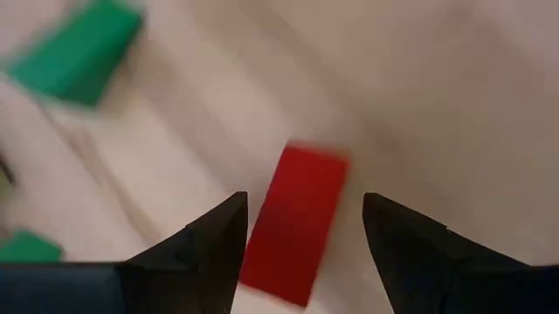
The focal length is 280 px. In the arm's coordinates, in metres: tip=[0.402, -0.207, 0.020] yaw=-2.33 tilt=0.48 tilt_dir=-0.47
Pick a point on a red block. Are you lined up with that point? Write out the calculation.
Red block: pixel (286, 247)
Going straight down, the gripper lands at: (309, 207)
Offset right in the picture ≈ -0.009 m
Offset up in the picture ≈ -0.015 m
Picture right, in the arm's axes = (cos(yaw), sin(yaw)) = (cos(-2.33), sin(-2.33)) = (-0.688, -0.725)
Picture up, in the arm's axes = (-sin(yaw), cos(yaw)) = (0.725, -0.688)
Move = offset right · picture right + offset up · picture up = -0.009 · (-0.688, -0.725) + (-0.015) · (0.725, -0.688) = (-0.005, 0.017) m
New position = tip + move = (0.402, -0.207) + (-0.005, 0.017) = (0.397, -0.190) m
Length of the move = √((-0.005)² + 0.017²) = 0.018 m
Lined up (within 0.02 m)? 0.018 < 0.02, so yes
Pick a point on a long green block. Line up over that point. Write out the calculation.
Long green block: pixel (65, 69)
Going straight down, the gripper lands at: (309, 207)
Offset right in the picture ≈ -0.115 m
Offset up in the picture ≈ 0.065 m
Picture right, in the arm's axes = (cos(yaw), sin(yaw)) = (cos(-2.33), sin(-2.33)) = (-0.688, -0.725)
Picture up, in the arm's axes = (-sin(yaw), cos(yaw)) = (0.725, -0.688)
Move = offset right · picture right + offset up · picture up = -0.115 · (-0.688, -0.725) + 0.065 · (0.725, -0.688) = (0.126, 0.039) m
New position = tip + move = (0.402, -0.207) + (0.126, 0.039) = (0.528, -0.168) m
Length of the move = √(0.126² + 0.039²) = 0.132 m
Already lined up (within 0.02 m)? 0.132 ≥ 0.02, so no
